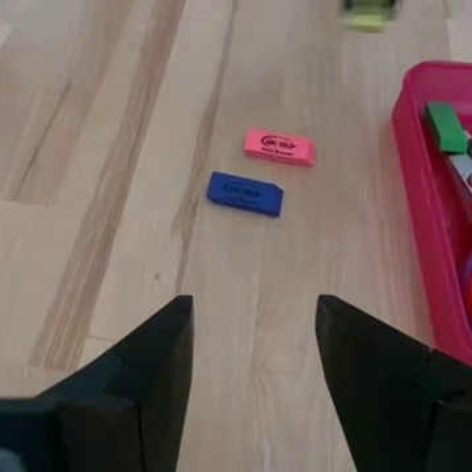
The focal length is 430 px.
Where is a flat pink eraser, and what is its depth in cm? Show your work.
Position in the image: (279, 146)
Endpoints: (243, 141), (312, 152)
Span in the image = sqrt((312 - 243)^2 + (152 - 141)^2) = 70 px
Actual span ≈ 4.9 cm
Depth = focal length * actual span / span in the image = 430 * 4.9 / 70 = 30.1 cm
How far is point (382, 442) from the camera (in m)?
0.073
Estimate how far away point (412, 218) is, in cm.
28.1
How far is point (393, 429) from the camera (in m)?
0.069
